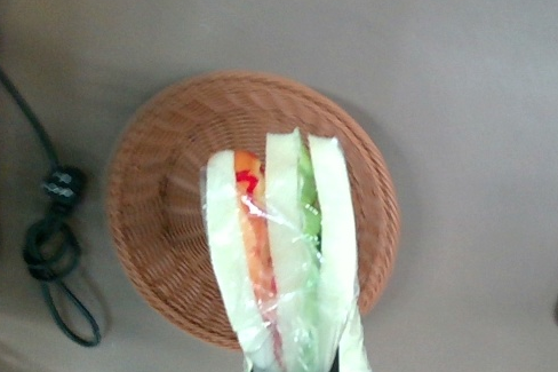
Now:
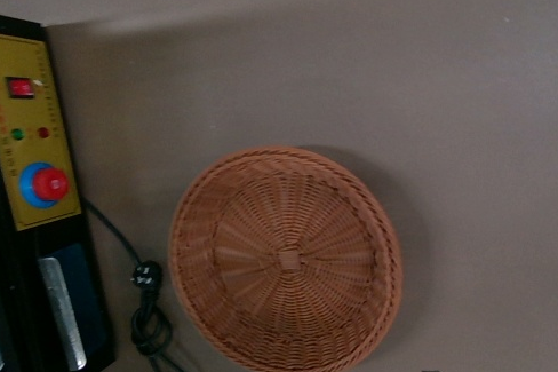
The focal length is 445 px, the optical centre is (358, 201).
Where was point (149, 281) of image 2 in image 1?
[66, 192]
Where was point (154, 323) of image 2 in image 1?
[59, 243]
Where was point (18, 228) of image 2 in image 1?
out of view
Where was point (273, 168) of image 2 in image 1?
[273, 104]
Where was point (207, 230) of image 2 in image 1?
[164, 152]
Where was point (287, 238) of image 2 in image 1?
hidden
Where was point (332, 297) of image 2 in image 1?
hidden
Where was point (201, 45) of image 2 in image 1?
out of view
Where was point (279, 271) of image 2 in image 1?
hidden
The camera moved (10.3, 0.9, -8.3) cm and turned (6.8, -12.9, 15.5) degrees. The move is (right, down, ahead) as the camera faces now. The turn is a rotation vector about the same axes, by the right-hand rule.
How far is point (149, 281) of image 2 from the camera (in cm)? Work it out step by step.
In image 1: (66, 192)
Lens distortion: small
With the camera's turn undone = (66, 192) rotated by (-6.8, 12.9, -15.5) degrees = (203, 301)
Disparity in x = 203 - 149 = 54 px
Pixels from centre = 203 - 358 = -155 px
Depth = (focal length * move right - pixels from centre * move ahead) / disparity = (445 * 10.3 - (-155) * (-8.3)) / 54 = (4583.5 - 1286.5) / 54 = 3297 / 54 = 61.1 cm
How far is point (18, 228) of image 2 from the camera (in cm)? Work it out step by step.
In image 1: out of view, so can't triangulate
Estimated depth ~ 52.5 cm
